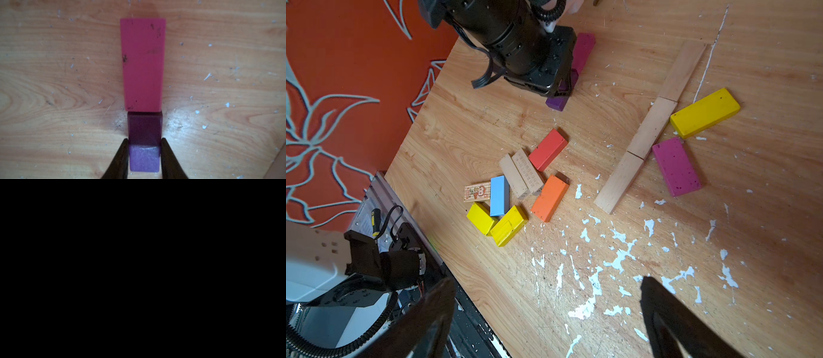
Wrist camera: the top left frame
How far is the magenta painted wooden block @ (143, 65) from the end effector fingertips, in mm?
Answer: 69
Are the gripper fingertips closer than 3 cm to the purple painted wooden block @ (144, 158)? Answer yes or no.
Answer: yes
